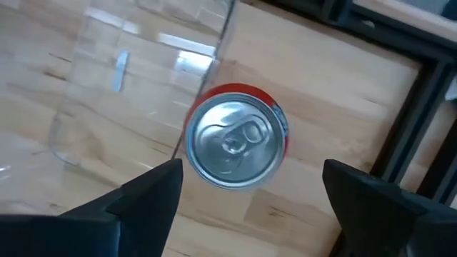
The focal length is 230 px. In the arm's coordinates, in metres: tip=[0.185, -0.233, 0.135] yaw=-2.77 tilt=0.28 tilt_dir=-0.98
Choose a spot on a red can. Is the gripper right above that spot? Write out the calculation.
Red can: pixel (237, 134)
Where the gripper would land: (252, 158)
Gap right in the picture ≈ -0.009 m
Gap up in the picture ≈ 0.014 m
Picture right, in the arm's axes = (cos(yaw), sin(yaw)) = (cos(-2.77), sin(-2.77)) = (-0.932, -0.363)
Picture up, in the arm's axes = (-sin(yaw), cos(yaw)) = (0.363, -0.932)
Move = gap right × picture right + gap up × picture up = -0.009 × (-0.932, -0.363) + 0.014 × (0.363, -0.932) = (0.013, -0.010) m
Goal = tip + move = (0.185, -0.233) + (0.013, -0.010) = (0.198, -0.243) m
Length of the move = √(0.013² + (-0.010)²) = 0.016 m
Lined up (within 0.02 m)? 0.016 < 0.02, so yes
